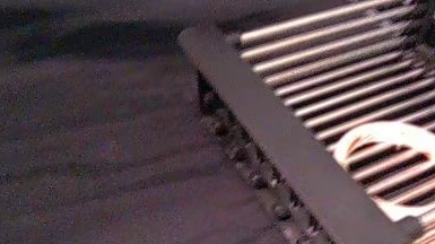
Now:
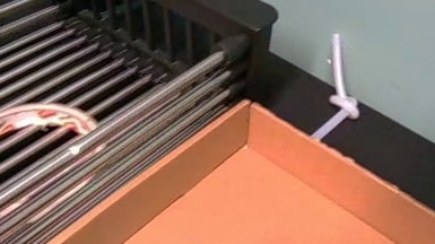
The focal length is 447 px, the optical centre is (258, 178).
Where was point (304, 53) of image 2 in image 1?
out of view
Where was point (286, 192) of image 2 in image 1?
out of view
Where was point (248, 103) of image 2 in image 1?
out of view
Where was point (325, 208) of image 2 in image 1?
out of view
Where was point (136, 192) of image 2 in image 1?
out of view
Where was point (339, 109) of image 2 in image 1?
out of view
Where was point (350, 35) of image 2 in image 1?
out of view
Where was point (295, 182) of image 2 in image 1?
out of view
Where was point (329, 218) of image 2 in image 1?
out of view
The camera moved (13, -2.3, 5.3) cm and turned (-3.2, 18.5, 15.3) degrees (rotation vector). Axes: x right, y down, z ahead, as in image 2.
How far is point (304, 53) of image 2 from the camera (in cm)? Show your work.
In image 1: out of view, so can't triangulate
Estimated depth ~ 39.6 cm
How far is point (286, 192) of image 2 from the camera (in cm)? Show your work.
In image 1: out of view, so can't triangulate
Estimated depth ~ 30.2 cm
